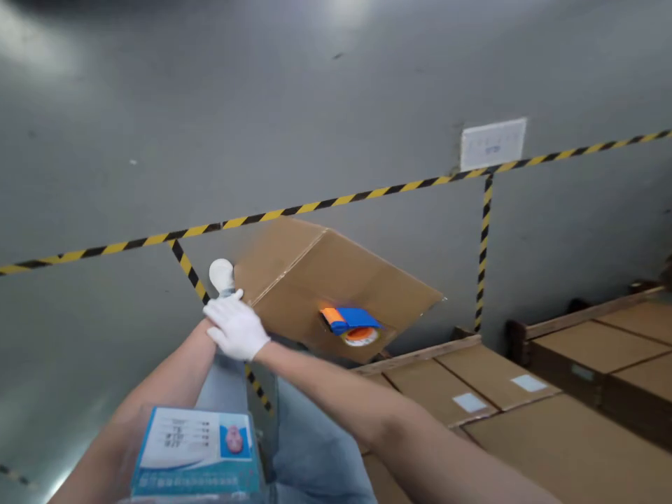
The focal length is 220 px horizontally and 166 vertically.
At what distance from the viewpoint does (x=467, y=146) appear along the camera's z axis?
1.14 m

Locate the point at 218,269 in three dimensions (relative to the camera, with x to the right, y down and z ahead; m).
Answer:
(-0.467, 0.093, 0.797)

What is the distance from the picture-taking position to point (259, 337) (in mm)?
446

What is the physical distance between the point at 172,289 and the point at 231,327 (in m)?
0.60

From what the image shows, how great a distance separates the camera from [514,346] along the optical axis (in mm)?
2192

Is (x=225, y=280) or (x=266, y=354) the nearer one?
(x=266, y=354)

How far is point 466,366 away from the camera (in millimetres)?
1587

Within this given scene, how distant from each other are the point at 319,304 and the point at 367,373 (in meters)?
1.09

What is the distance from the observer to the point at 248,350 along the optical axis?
41.8 centimetres

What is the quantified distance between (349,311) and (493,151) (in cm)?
117.8

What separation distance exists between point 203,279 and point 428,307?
0.79 meters

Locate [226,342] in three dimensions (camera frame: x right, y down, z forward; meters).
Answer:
(-0.217, 0.244, 0.403)

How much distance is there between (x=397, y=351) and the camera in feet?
5.76

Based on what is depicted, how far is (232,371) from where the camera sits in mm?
481

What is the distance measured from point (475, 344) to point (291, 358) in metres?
1.63

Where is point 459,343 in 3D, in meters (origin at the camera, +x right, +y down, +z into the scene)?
(0.703, 0.743, 1.639)

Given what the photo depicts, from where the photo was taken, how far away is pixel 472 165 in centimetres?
119.3

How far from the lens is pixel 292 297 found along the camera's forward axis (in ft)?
1.68

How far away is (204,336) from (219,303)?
0.10 metres
